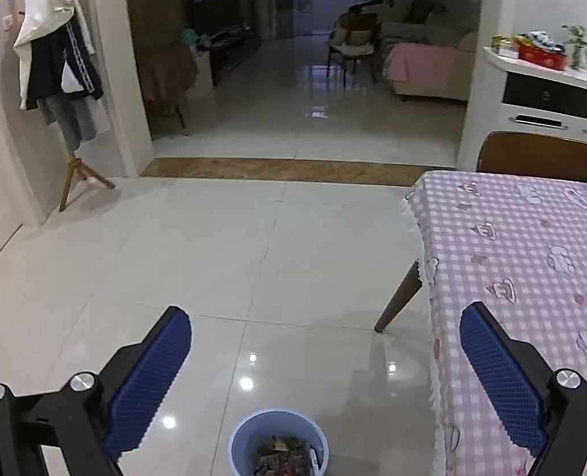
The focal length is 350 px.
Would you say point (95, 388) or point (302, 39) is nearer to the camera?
point (95, 388)

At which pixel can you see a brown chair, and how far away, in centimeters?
(541, 158), 75.5 centimeters

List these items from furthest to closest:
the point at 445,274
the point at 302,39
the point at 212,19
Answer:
1. the point at 302,39
2. the point at 212,19
3. the point at 445,274

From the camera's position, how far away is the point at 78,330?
4.276 ft

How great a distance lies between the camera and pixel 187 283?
4.942ft

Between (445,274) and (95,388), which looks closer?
(95,388)

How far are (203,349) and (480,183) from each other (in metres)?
1.08

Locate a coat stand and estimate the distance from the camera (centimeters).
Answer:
(59,75), 138.3 centimeters

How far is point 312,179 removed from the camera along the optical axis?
2089mm

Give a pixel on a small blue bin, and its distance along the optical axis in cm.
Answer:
(278, 452), 87.2 cm

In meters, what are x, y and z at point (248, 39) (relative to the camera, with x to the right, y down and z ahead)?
(-0.751, -3.030, 4.778)

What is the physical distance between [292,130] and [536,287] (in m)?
2.40

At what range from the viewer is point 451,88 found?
9.362ft

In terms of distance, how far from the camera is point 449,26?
3.60 m

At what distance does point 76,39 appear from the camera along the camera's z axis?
133.2 cm

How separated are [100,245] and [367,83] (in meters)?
3.14

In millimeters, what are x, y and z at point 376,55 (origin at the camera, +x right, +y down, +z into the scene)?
(937, -2123, 3635)

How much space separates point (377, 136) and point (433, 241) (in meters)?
2.12

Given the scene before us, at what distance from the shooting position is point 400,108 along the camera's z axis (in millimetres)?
2964

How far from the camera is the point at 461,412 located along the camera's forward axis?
361 mm
